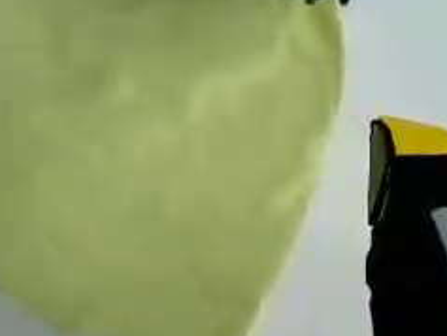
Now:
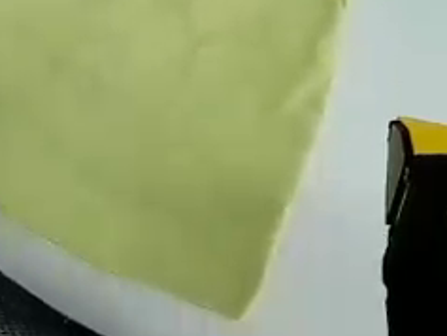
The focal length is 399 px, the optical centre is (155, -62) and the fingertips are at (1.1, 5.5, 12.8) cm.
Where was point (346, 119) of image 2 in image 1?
[330, 209]
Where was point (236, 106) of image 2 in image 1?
[222, 204]
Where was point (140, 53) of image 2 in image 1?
[128, 143]
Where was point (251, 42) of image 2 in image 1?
[240, 142]
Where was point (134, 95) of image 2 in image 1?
[122, 185]
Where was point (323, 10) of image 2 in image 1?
[315, 112]
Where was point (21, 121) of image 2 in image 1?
[11, 199]
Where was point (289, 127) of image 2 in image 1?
[273, 226]
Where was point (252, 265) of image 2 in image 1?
out of view
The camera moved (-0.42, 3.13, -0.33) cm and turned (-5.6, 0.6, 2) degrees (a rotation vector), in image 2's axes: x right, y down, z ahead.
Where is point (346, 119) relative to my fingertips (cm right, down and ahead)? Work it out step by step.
Same point in image 1: (330, 209)
Lens distortion: too large to triangulate
Depth ≈ 15.8 cm
Right of the camera ≈ 8.9 cm
Down from the camera ≈ 8.5 cm
Offset = (right, down, depth) - fingertips = (8.9, 8.5, 15.8) - (1.1, 5.5, 12.8) = (7.8, 3.0, 3.0) cm
Would closing now pinch that exact spot? no
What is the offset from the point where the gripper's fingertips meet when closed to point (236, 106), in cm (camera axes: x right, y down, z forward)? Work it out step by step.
Same point in image 1: (222, 204)
Lens distortion: too large to triangulate
Depth ≈ 17.4 cm
Right of the camera ≈ 3.8 cm
Down from the camera ≈ 7.9 cm
Offset = (right, down, depth) - fingertips = (3.8, 7.9, 17.4) - (1.1, 5.5, 12.8) = (2.7, 2.4, 4.6) cm
Would closing now pinch that exact spot? no
